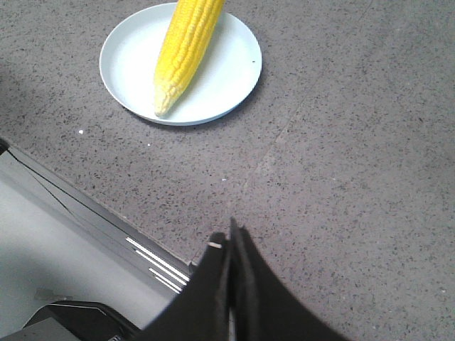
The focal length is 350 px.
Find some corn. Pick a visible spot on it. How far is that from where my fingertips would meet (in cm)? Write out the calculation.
Where the fingertips would meet: pixel (234, 258), depth ≈ 11.7 cm
Corn: pixel (195, 17), depth ≈ 38.0 cm
Forward = object depth − fingertip depth = 38.0 − 11.7 = 26.3 cm
Right of the fingertips ≈ -3.6 cm
Down from the fingertips ≈ -18.9 cm
Total distance = √(forward² + right² + down²) = √(26.3² + (-3.6)² + (-18.9)²) = 32.6 cm
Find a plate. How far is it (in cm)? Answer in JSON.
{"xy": [226, 76], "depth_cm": 41.2}
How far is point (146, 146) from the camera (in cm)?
36.7
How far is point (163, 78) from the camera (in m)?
0.366
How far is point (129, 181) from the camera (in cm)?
34.7
